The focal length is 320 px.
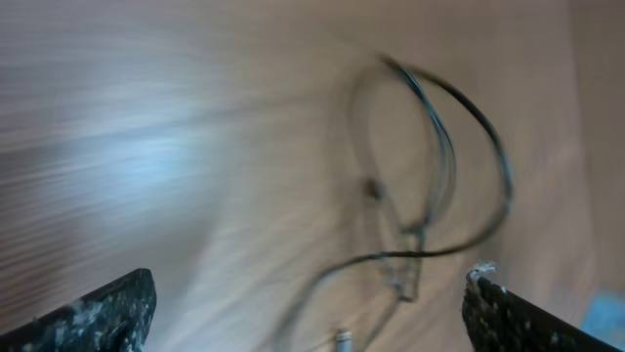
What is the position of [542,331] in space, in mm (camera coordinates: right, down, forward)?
(47, 32, 64)

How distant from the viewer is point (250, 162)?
0.243 m

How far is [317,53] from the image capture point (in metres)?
0.282

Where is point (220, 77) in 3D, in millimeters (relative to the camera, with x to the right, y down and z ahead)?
(-68, -72, 229)

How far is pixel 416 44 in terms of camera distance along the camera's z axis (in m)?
0.370

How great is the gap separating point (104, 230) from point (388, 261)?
0.259 m

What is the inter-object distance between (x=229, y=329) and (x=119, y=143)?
0.489 ft

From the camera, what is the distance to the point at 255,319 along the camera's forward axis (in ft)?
0.803

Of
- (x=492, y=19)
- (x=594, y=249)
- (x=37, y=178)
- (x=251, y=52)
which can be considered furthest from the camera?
(x=594, y=249)

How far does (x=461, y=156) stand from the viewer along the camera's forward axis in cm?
42.8

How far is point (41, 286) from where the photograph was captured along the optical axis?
16.9cm

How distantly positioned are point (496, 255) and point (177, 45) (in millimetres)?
514

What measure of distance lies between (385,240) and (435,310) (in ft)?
0.445

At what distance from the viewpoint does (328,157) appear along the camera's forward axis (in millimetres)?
289

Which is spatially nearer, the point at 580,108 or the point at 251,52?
the point at 251,52

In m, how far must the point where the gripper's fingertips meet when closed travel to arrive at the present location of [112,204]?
0.153

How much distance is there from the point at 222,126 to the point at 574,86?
33.74 inches

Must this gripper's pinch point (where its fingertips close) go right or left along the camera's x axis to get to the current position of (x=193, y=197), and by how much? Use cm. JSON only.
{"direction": "left", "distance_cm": 8.1}

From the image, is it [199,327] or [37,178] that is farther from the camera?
[199,327]

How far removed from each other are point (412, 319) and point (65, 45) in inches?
15.49

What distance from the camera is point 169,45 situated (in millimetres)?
208

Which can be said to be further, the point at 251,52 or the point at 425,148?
the point at 425,148

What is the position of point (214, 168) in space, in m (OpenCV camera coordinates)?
(-0.071, -0.006, 0.226)

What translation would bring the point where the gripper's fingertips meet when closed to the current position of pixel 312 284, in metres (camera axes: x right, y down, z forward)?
(0.000, 0.060, 0.183)

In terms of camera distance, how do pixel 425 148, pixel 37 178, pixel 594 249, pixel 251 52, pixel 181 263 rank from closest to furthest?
pixel 37 178, pixel 181 263, pixel 251 52, pixel 425 148, pixel 594 249

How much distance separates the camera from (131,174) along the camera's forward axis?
0.195 m

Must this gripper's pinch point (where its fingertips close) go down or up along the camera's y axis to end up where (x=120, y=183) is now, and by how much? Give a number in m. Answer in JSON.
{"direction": "up", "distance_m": 0.030}
